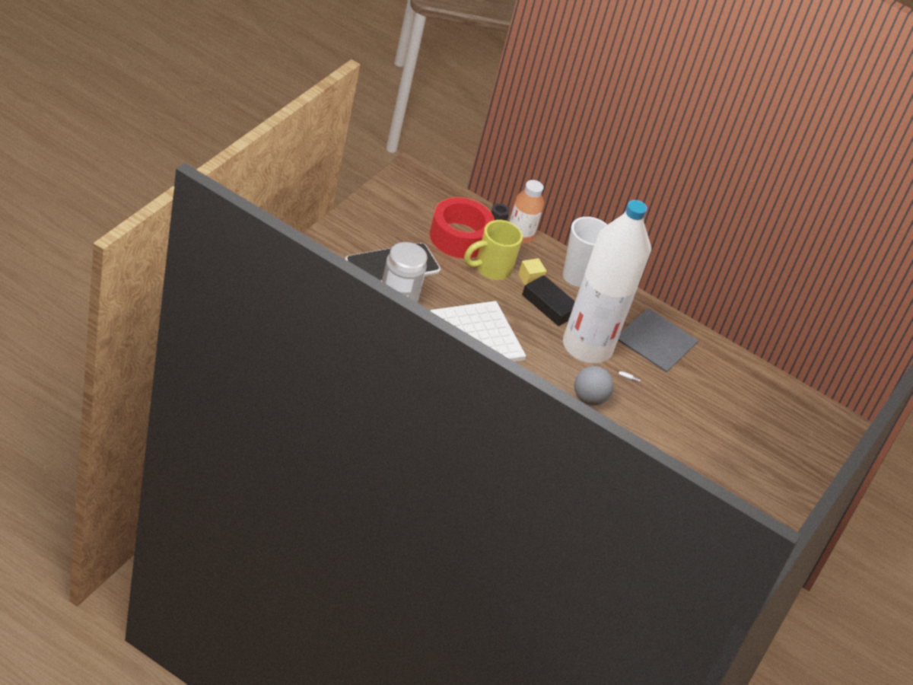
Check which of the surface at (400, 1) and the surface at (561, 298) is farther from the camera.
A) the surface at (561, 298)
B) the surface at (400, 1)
B)

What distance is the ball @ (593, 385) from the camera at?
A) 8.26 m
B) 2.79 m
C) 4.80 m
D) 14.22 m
B)

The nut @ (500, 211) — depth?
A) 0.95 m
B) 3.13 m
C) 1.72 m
B)

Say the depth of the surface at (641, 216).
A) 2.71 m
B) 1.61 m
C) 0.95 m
A)

